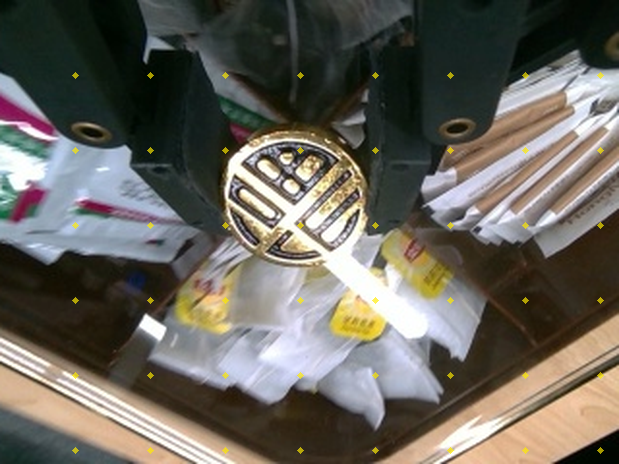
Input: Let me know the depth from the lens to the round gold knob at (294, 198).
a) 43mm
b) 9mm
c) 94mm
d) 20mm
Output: c
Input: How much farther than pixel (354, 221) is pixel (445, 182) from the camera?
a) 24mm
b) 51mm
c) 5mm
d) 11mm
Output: b
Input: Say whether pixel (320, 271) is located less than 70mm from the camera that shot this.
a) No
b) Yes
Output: a
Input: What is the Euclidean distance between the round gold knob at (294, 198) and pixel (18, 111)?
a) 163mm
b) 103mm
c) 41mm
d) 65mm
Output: b
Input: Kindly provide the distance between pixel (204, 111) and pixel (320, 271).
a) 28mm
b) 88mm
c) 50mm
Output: b
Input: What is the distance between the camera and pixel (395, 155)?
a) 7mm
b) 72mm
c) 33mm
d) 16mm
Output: b
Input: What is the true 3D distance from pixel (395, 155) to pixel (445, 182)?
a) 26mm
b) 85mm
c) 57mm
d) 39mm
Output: b
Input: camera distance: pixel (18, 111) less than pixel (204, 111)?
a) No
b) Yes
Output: a
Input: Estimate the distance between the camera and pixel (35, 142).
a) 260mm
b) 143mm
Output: b
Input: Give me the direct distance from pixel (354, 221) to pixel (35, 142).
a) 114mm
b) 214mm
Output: a
